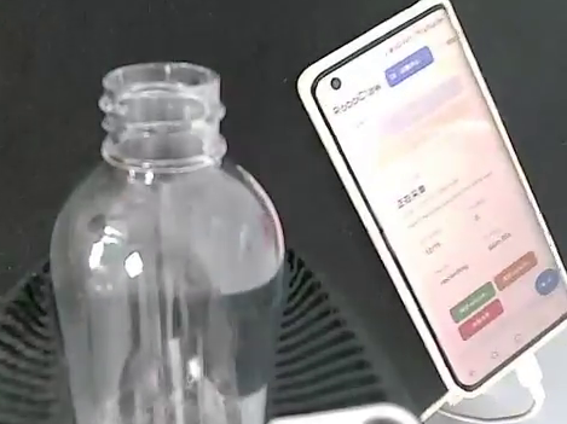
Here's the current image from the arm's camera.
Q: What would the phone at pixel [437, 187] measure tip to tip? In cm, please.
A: 15.5 centimetres.
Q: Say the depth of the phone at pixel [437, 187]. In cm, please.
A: About 22.3 centimetres from the camera.
